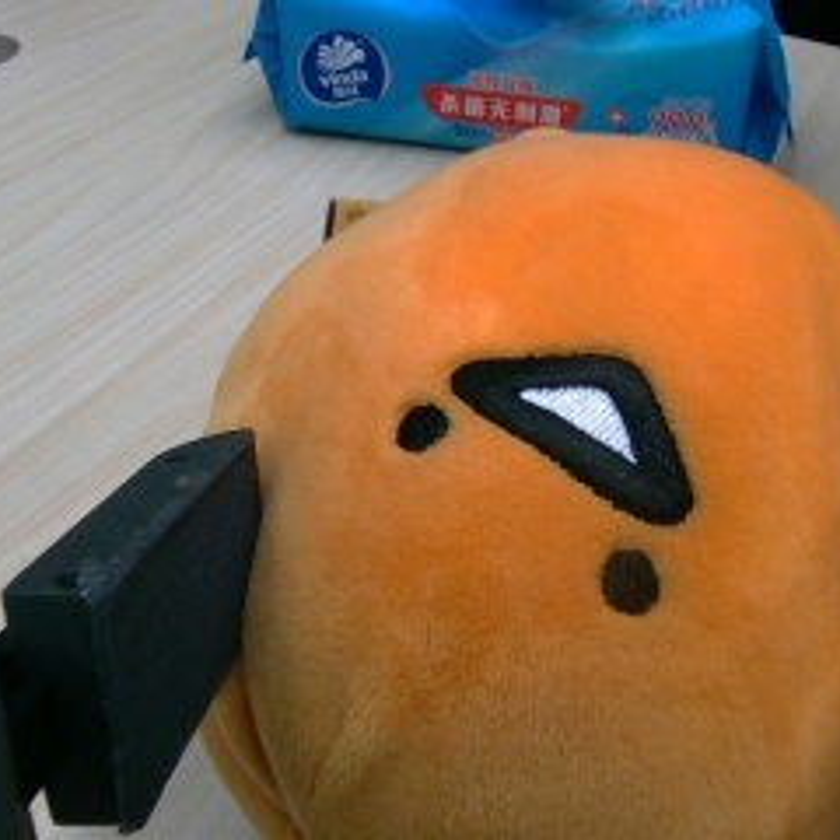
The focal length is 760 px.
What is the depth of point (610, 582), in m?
0.075
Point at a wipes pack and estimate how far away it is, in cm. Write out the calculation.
Position in the image: (453, 75)
Endpoints: (267, 80), (785, 80)
Size in pixels = 785 - 267 = 518 px
True size ≈ 20.0 cm
Depth = focal length · true size / size in pixels = 760 · 20.0 / 518 = 29.3 cm
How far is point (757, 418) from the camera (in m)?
0.078
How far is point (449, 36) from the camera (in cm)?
27.5
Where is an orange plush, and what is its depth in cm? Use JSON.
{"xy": [572, 379], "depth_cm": 7.9}
